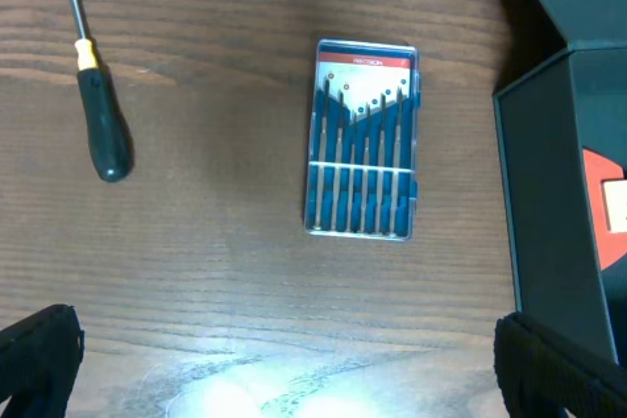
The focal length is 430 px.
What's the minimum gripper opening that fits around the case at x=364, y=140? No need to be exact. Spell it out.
Seven centimetres.

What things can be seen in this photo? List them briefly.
A screwdriver, a set of small precision screwdrivers in a clear-and-blue case, a dark green box, a wooden table, and black gripper fingers.

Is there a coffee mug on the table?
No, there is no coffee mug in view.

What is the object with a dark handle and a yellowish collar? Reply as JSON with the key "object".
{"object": "screwdriver"}

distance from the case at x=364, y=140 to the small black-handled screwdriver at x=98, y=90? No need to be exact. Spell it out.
Eighteen centimetres.

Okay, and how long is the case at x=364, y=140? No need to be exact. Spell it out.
Thirteen centimetres.

